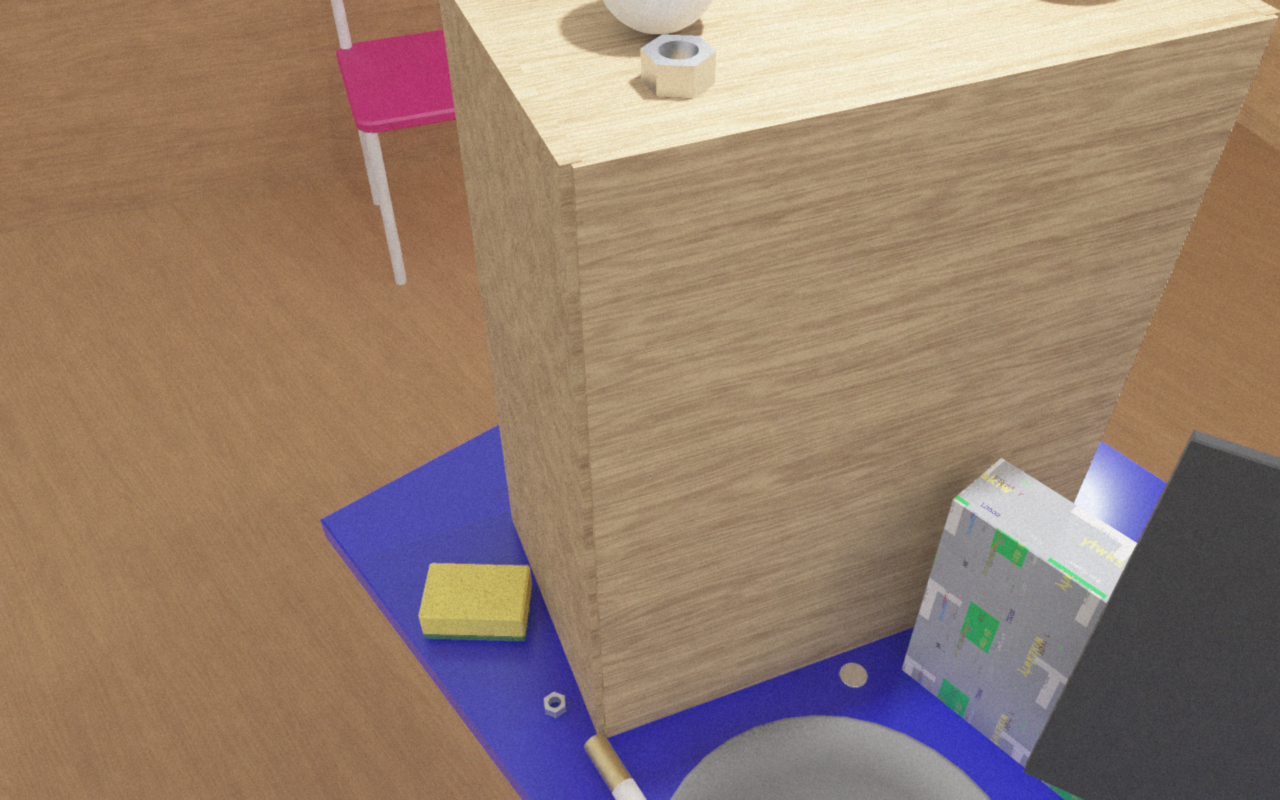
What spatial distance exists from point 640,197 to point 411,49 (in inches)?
93.04

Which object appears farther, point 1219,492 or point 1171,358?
point 1171,358

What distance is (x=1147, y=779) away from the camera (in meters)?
0.660

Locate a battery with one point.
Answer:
(612, 769)

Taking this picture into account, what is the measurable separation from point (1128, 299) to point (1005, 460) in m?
0.145

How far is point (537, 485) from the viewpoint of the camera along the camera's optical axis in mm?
789

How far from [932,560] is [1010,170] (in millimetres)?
359

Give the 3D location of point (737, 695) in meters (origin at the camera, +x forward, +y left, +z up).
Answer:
(0.857, -0.078, -0.237)

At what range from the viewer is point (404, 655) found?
6.369ft

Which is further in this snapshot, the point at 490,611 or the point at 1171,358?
the point at 1171,358

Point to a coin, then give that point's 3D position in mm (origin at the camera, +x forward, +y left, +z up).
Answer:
(853, 675), at (867, -173, -223)

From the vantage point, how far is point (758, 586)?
0.768m

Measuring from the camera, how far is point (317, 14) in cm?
278.4

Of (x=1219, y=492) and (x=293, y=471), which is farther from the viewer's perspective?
(x=293, y=471)

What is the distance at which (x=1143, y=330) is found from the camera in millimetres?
736

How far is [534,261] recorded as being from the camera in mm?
586

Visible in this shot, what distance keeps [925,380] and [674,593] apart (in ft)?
0.724

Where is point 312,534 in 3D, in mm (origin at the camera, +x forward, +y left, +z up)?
(2144, 656, -269)

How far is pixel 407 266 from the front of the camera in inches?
109.47
